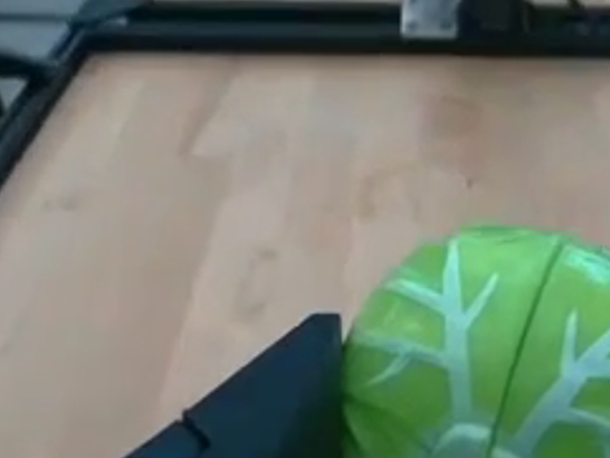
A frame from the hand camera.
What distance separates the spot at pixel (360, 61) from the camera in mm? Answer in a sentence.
In this image, the depth of the spot at pixel (360, 61) is roughly 749 mm.
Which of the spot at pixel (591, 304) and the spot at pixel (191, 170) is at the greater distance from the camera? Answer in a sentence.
In this photo, of the spot at pixel (591, 304) and the spot at pixel (191, 170), the more distant one is the spot at pixel (191, 170).
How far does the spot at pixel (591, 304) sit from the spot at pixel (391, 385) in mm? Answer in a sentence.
The spot at pixel (391, 385) and the spot at pixel (591, 304) are 25 mm apart.
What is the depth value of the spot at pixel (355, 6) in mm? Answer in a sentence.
The spot at pixel (355, 6) lies at roughly 798 mm from the camera.
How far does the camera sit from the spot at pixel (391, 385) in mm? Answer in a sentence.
The distance from the camera to the spot at pixel (391, 385) is 94 mm.
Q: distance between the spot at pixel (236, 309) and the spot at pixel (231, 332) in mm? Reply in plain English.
Straight-line distance, the spot at pixel (236, 309) to the spot at pixel (231, 332): 19 mm.
